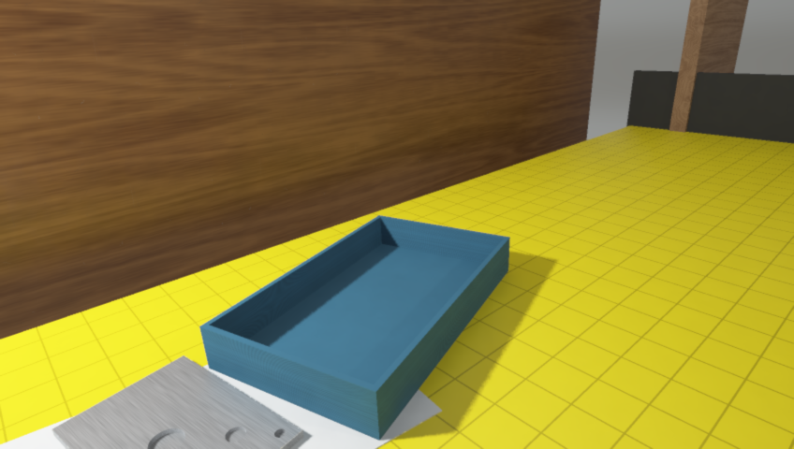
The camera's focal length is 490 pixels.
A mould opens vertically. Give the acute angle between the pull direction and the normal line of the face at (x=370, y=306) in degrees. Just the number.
0
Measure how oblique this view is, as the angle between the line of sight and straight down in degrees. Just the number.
68
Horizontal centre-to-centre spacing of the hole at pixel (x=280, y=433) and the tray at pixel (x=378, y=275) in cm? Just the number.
24
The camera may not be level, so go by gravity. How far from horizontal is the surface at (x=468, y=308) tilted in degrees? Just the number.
90
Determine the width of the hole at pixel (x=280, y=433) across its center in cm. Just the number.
1
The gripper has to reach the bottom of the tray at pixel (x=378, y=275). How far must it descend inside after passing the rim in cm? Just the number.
5
